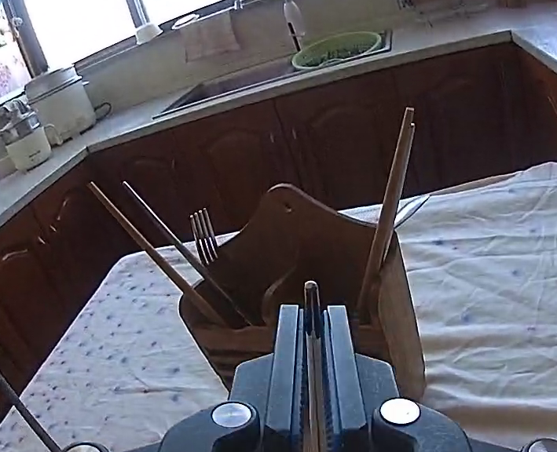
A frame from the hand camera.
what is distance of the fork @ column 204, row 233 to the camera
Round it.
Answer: 36 cm
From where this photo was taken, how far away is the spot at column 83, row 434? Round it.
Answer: 43 cm
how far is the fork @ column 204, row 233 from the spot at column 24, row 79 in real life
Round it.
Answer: 233 cm
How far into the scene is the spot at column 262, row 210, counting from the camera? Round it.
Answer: 34 cm
